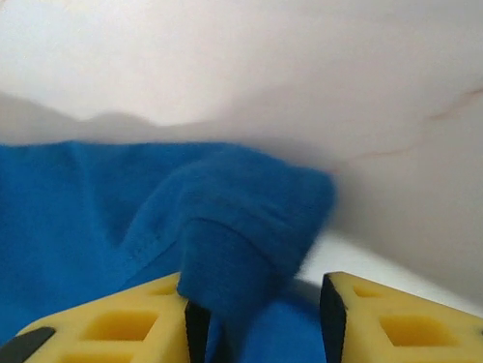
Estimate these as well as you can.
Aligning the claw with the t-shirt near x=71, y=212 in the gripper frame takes 8.1 centimetres to the left and 2.0 centimetres down.
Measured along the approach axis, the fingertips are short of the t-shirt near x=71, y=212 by 6.0 centimetres.
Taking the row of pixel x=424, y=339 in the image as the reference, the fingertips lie above it.
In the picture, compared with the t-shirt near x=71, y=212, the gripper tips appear lower.
